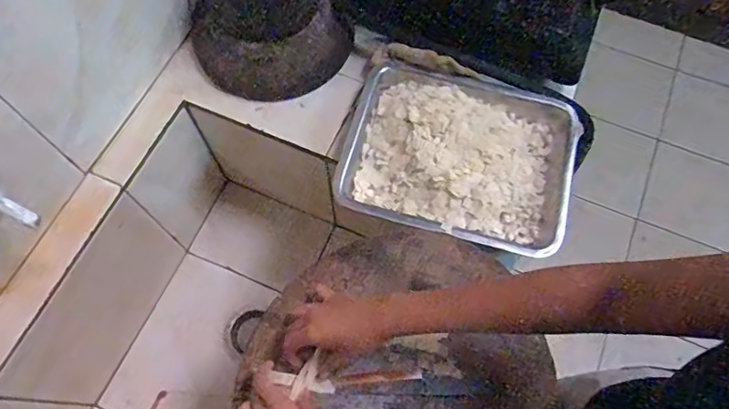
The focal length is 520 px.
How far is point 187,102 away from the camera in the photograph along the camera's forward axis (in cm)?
77.9

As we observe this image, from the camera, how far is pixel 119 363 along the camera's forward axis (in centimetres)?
88.5

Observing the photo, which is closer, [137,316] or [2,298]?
[2,298]

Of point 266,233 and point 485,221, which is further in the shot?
point 266,233

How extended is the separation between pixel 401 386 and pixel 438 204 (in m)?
0.23

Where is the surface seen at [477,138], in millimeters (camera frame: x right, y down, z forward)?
(150, -88, 689)

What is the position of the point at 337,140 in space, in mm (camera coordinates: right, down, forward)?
(-38, -92, 733)

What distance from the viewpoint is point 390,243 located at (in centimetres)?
62.3

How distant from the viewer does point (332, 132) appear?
76.0 cm

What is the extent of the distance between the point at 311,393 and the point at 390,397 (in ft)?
0.29

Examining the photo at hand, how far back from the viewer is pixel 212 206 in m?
0.97

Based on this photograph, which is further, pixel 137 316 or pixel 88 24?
pixel 137 316

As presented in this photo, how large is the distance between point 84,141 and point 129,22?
17.0 cm

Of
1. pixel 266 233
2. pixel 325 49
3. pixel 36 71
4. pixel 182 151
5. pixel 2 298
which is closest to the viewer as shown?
pixel 36 71

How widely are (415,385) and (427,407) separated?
2.5 cm

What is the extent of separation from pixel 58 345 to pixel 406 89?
69.3 cm

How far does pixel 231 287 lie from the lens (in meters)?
0.99

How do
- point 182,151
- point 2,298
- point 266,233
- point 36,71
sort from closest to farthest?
point 36,71 → point 2,298 → point 182,151 → point 266,233

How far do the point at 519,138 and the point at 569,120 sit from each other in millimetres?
77

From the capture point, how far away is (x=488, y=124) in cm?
70.7

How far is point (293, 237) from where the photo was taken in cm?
101.4

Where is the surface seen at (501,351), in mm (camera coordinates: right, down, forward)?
(152, 163, 570)

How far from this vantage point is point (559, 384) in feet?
1.82
